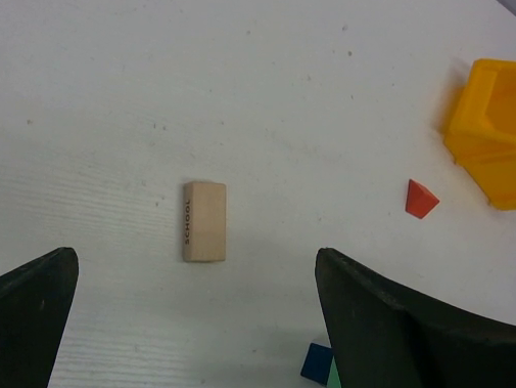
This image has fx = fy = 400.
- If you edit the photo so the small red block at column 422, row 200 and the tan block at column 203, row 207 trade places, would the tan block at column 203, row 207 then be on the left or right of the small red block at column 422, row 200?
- right
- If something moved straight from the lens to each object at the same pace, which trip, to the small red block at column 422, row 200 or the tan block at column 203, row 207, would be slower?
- the small red block
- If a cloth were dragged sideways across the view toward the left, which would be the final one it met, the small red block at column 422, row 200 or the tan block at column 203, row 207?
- the tan block
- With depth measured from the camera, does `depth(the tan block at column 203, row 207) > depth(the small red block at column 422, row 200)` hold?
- no
